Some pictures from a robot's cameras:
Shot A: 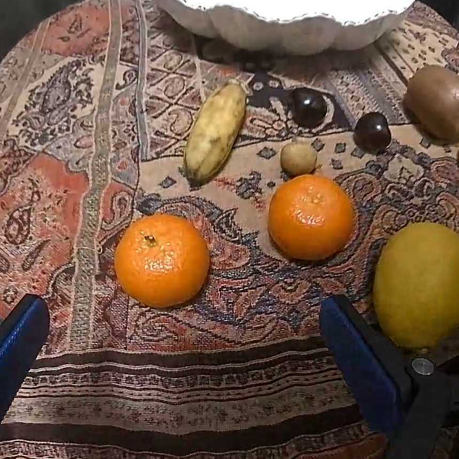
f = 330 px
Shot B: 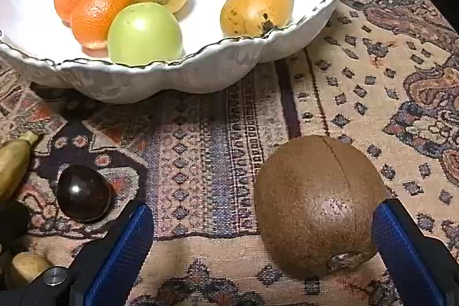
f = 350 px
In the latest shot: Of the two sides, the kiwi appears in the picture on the right.
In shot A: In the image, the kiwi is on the right.
